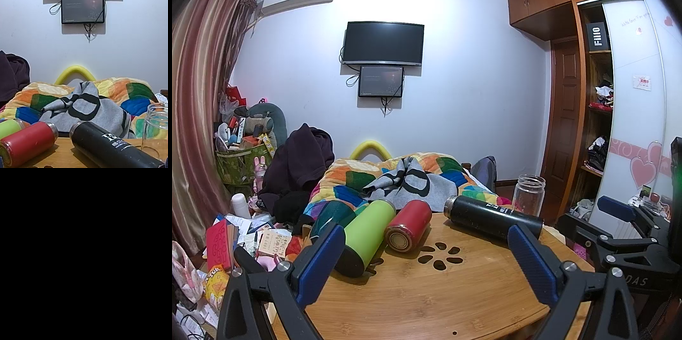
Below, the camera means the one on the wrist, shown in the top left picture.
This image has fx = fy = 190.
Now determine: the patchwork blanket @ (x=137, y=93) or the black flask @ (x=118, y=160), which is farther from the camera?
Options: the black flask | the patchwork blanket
the patchwork blanket
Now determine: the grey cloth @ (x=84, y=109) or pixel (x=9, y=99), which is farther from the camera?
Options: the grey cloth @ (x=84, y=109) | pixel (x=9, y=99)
pixel (x=9, y=99)
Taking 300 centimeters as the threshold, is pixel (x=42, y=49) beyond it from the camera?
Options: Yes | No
No
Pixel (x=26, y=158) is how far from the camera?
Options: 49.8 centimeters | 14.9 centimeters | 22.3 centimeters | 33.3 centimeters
33.3 centimeters
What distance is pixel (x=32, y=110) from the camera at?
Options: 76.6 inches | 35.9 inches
35.9 inches
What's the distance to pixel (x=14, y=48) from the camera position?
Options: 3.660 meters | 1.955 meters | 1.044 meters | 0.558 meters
1.955 meters
